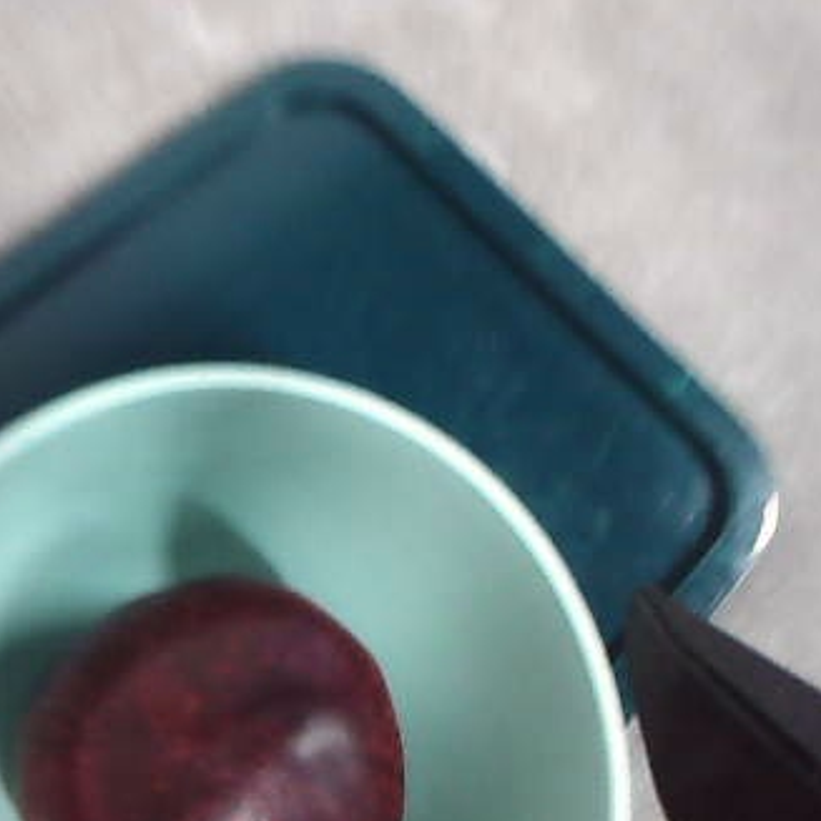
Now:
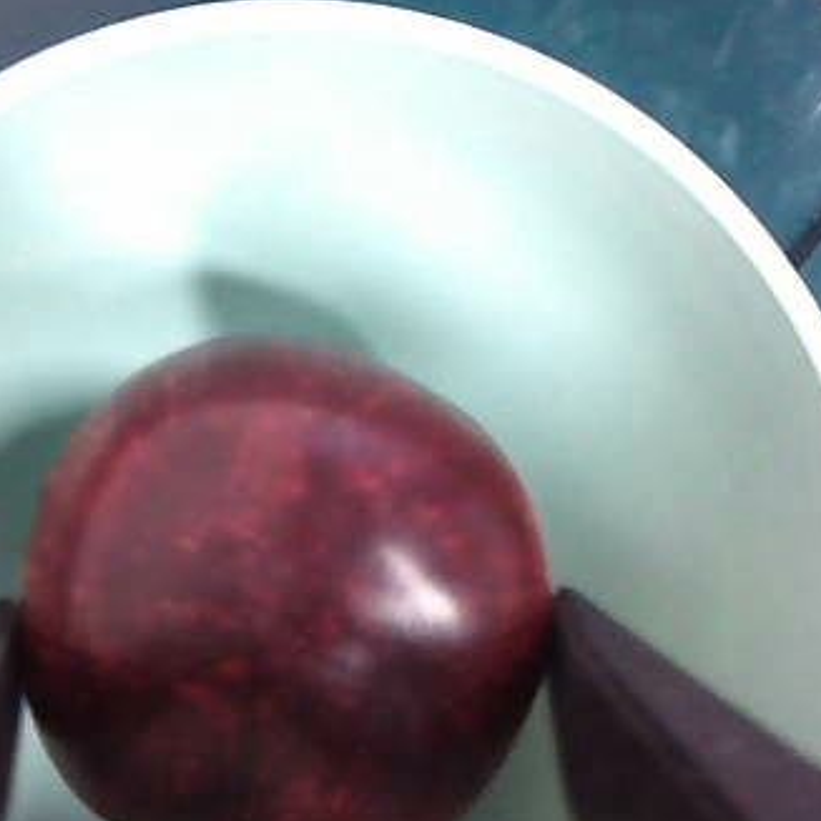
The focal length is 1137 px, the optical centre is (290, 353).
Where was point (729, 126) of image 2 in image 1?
[602, 511]
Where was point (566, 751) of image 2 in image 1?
on the gripper
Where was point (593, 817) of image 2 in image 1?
on the gripper
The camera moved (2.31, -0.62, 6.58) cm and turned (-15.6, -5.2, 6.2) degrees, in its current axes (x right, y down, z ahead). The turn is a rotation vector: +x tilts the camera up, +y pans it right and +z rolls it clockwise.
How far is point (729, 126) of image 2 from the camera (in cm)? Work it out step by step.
Same point in image 1: (602, 511)
Lens distortion: small
Corrected for the turn = (602, 511) rotated by (15.6, 5.2, -6.2) degrees = (717, 158)
Parallax in y = 158 − 126 = 32 px
Pixels from centre = 158 − 353 = -195 px
Depth = (focal length × move down − pixels from centre × move ahead) / parallax = (1137 × (-0.62) − (-195) × 6.58) / 32 = (-704.94 − (-1283.1)) / 32 = 578.16 / 32 = 18.1 cm
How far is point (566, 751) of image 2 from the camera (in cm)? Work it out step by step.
Same point in image 1: it moves with the camera, so can't triangulate
Depth ≈ 11.2 cm
